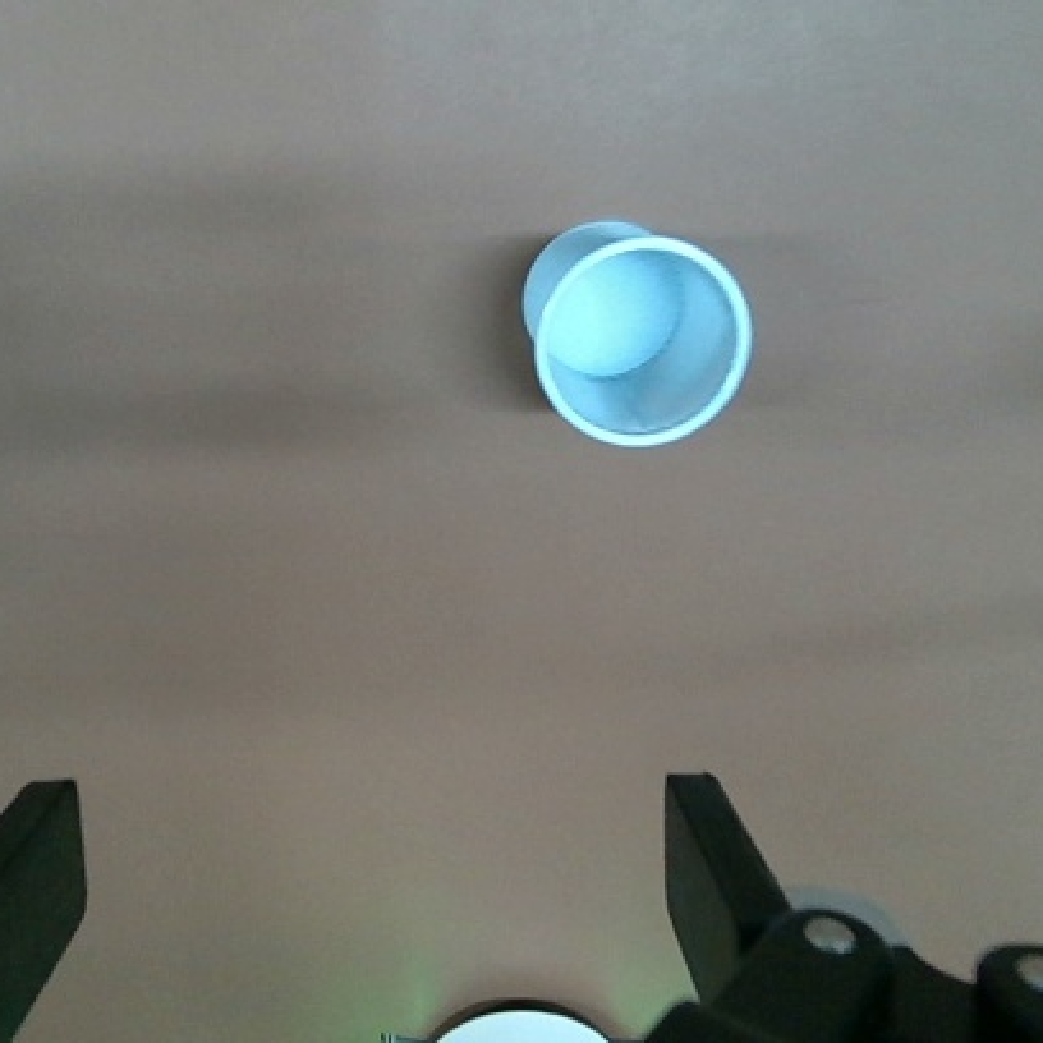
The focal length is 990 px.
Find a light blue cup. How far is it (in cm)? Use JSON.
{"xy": [635, 315], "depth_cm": 49.9}
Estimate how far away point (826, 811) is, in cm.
60.9
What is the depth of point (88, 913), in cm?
64.4
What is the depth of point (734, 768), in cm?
59.9
